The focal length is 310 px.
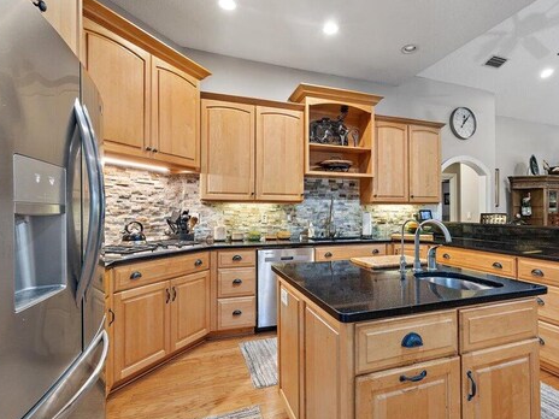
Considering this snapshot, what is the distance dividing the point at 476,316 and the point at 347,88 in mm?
3764

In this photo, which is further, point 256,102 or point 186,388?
point 256,102

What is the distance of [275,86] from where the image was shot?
3997mm

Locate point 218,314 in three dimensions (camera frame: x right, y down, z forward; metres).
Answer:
(-0.57, 1.03, 3.18)

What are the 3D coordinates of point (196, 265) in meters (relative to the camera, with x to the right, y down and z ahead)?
(-0.73, 0.50, 2.95)

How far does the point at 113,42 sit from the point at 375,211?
11.5 feet

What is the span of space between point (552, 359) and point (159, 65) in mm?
3945

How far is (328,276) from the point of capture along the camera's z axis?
1.68m

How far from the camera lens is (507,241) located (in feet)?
10.1

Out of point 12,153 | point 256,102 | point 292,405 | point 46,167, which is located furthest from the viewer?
point 256,102

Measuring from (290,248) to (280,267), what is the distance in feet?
4.69

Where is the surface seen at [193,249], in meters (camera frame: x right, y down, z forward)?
(-0.75, 0.36, 2.91)

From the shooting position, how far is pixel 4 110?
0.74 m

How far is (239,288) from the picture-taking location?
3234 mm

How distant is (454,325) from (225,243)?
2485 millimetres

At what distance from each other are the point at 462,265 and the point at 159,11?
3.77 m

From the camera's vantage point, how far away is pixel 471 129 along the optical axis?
16.0 feet

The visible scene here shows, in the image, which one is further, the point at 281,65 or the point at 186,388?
the point at 281,65

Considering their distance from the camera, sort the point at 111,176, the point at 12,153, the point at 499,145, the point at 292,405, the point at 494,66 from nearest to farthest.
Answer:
the point at 12,153 → the point at 292,405 → the point at 111,176 → the point at 494,66 → the point at 499,145

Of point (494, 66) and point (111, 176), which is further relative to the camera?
point (494, 66)

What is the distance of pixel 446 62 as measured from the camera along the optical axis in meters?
4.34

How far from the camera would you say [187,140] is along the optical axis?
125 inches

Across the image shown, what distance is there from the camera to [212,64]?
3.76 metres
